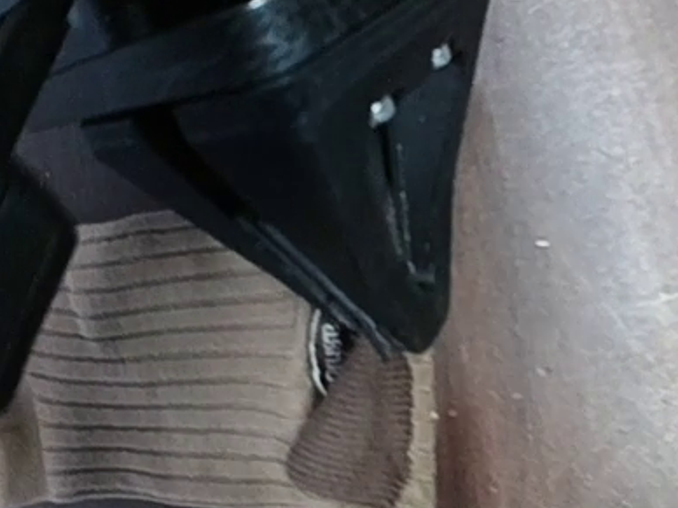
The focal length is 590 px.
Prompt: Tell me how far into the scene pixel (152, 238) sits, measured from the camera.
Response: Estimated at 0.16m.

Prompt: Tell me how far into the scene pixel (565, 411) sits, measured from the camera.
Response: Estimated at 0.13m.

Prompt: Tell me how far into the scene pixel (516, 196) sits, measured from the camera.
Response: Estimated at 0.14m.

Prompt: Tell me how far into the scene pixel (397, 149) sits, measured from the camera.
Response: Estimated at 0.11m.

Prompt: Tell me how far into the scene pixel (621, 231) sits, measured from the camera.
Response: Estimated at 0.13m.

